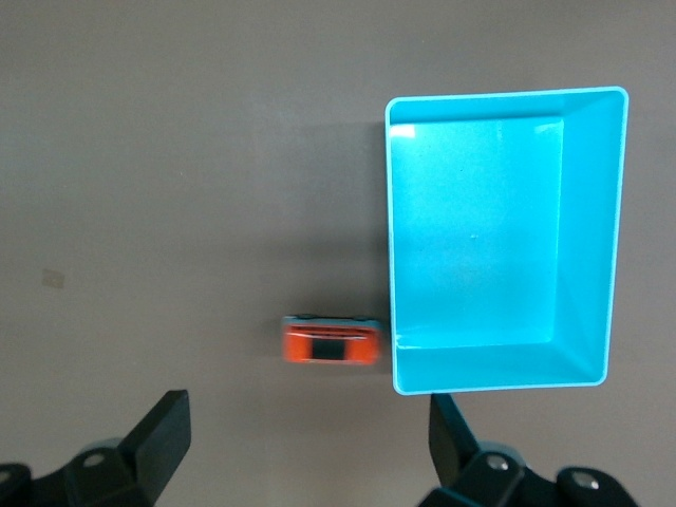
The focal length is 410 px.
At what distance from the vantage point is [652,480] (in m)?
0.584

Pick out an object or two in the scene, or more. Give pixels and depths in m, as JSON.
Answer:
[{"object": "box", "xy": [586, 243], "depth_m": 0.470}, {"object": "bus", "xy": [332, 341], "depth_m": 0.472}]

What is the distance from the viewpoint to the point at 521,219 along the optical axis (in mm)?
522

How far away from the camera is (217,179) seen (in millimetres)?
517

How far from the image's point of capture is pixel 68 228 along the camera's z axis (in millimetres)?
529

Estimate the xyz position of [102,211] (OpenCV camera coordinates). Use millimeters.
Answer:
(-308, -56, 525)

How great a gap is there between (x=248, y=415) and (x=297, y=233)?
267mm

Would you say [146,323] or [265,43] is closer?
[265,43]

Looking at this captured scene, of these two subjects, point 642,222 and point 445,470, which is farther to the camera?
point 642,222

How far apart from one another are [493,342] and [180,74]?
1.738 ft

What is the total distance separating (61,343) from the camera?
1.826 ft

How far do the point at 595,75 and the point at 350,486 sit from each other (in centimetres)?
63.6

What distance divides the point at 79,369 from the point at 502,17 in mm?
714

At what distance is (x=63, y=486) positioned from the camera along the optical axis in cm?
9.9

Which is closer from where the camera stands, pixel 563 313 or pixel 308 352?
pixel 308 352

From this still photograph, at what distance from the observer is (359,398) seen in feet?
1.857

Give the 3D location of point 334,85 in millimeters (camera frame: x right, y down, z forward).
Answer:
(-8, -208, 497)

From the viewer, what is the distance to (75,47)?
492mm
